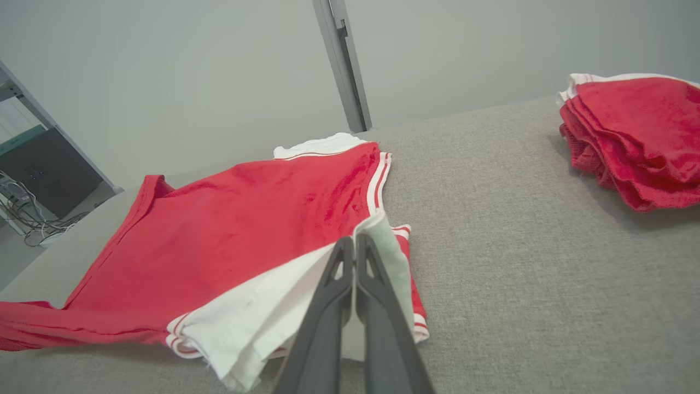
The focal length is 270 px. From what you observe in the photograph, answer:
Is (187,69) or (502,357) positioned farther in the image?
(187,69)

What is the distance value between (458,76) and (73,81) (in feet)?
3.65

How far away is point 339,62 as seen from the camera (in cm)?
67.8

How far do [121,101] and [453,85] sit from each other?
974 mm

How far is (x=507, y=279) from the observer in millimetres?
183

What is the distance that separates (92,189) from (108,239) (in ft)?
6.00

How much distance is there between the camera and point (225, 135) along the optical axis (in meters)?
0.85

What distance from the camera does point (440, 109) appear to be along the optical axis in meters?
0.70

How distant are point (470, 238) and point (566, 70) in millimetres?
654

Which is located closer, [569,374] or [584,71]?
[569,374]

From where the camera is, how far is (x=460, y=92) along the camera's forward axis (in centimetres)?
66.8

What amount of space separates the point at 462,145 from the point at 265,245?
253 millimetres

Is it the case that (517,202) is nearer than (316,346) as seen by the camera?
No

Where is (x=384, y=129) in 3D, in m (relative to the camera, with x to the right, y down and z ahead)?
(0.058, -0.143, 0.436)

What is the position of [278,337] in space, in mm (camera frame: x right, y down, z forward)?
(-30, 51, 117)

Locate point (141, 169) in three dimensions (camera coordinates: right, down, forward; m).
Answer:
(-0.764, -0.181, 0.984)

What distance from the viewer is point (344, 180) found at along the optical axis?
304mm

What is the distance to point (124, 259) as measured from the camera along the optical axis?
0.30 meters

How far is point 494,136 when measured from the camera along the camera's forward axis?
32.3cm

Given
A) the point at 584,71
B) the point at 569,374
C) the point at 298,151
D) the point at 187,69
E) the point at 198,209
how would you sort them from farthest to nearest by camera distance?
the point at 187,69
the point at 584,71
the point at 298,151
the point at 198,209
the point at 569,374

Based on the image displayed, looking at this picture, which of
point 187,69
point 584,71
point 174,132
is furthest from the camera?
point 174,132

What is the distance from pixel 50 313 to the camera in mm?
254

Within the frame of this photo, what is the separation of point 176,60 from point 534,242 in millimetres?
915
